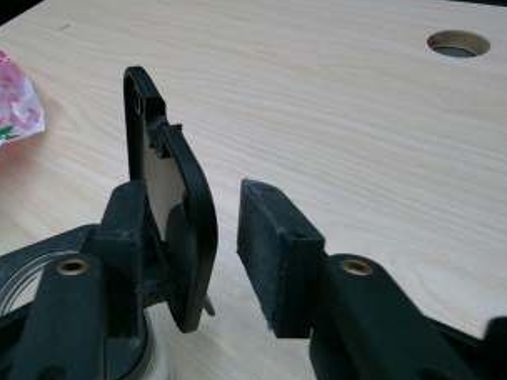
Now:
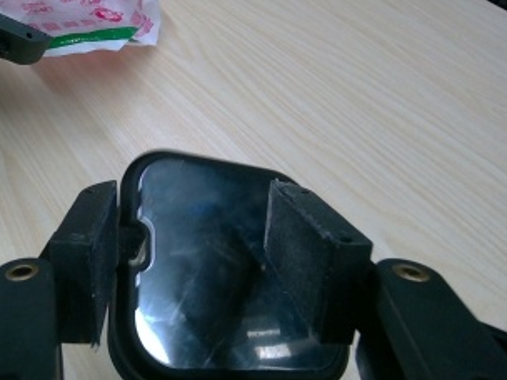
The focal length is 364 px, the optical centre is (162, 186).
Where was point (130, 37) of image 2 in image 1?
[7, 135]
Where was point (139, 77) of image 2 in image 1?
[38, 161]
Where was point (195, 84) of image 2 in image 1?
[86, 148]
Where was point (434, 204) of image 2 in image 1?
[310, 172]
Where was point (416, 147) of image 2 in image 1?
[285, 128]
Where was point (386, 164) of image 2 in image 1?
[261, 153]
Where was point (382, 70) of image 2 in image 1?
[245, 74]
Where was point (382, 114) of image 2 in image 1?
[251, 111]
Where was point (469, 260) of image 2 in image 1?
[350, 210]
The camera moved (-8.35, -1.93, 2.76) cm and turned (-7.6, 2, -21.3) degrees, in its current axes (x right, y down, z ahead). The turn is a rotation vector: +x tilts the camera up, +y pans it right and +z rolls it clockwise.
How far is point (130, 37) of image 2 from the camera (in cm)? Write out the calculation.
Match in image 1: (7, 135)
Lens distortion: small
With the camera's turn undone = (7, 135) rotated by (7.6, -2, 21.3) degrees = (26, 26)
Disparity in x = 26 - 130 = -104 px
Pixels from centre = 26 - 162 = -136 px
Depth = (focal length * move right - pixels from centre * move ahead) / disparity = (364 * (-8.35) - (-136) * 2.76) / (-104) = (-3039.4 - (-375.36)) / (-104) = -2664.04 / (-104) = 25.6 cm
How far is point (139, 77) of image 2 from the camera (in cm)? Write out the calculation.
Match in image 1: (38, 161)
Lens distortion: small
With the camera's turn undone = (38, 161) rotated by (7.6, -2, 21.3) degrees = (48, 64)
Disparity in x = 48 - 139 = -91 px
Pixels from centre = 48 - 162 = -114 px
Depth = (focal length * move right - pixels from centre * move ahead) / disparity = (364 * (-8.35) - (-114) * 2.76) / (-91) = (-3039.4 - (-314.64)) / (-91) = -2724.76 / (-91) = 29.9 cm
